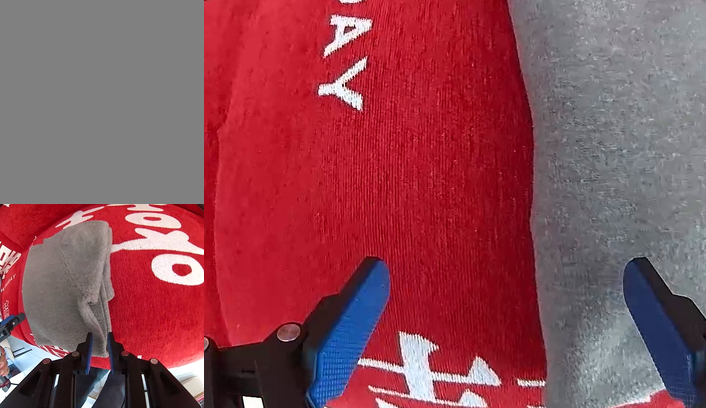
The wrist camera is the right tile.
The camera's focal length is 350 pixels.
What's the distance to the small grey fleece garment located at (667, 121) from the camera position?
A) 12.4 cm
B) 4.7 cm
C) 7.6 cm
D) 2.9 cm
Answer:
A
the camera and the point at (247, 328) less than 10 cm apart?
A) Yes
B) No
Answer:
B
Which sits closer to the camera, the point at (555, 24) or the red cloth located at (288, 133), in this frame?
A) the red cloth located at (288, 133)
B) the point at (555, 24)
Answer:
B
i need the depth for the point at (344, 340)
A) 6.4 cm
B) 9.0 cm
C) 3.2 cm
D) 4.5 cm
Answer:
B
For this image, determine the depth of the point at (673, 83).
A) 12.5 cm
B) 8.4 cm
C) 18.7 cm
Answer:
A
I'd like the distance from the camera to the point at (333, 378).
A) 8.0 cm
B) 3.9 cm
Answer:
A
